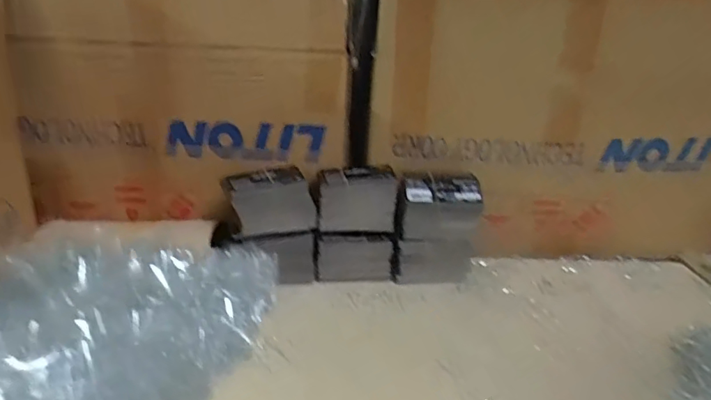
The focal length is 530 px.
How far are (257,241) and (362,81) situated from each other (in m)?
0.26

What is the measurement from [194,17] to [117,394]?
1.467ft

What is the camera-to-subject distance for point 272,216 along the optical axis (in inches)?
26.92

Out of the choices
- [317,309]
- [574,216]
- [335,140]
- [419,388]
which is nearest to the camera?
[419,388]

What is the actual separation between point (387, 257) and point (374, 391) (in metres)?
0.21

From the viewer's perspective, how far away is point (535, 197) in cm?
81.3

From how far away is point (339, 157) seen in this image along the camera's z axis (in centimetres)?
75.5

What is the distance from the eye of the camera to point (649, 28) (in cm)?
75.8

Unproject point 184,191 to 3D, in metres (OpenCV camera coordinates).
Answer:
(-0.252, -0.013, 0.777)

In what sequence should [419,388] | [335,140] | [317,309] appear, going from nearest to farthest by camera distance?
[419,388]
[317,309]
[335,140]

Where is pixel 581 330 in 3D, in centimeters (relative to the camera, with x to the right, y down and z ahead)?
(28.9, 16.7, 67.5)

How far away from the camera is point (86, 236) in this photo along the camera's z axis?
684 mm

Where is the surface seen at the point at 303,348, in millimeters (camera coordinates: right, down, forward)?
(-60, 171, 608)

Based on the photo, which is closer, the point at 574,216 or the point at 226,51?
the point at 226,51

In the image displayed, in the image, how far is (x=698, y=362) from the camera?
573 millimetres

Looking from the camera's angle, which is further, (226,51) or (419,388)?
(226,51)

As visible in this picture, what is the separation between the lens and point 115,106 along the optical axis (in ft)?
2.36

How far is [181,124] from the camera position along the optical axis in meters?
0.73

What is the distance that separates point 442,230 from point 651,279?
32.6 cm

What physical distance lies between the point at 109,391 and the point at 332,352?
24.0cm

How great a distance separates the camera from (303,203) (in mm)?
693

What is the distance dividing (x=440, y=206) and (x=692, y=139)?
0.41 meters

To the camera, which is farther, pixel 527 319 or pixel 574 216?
pixel 574 216
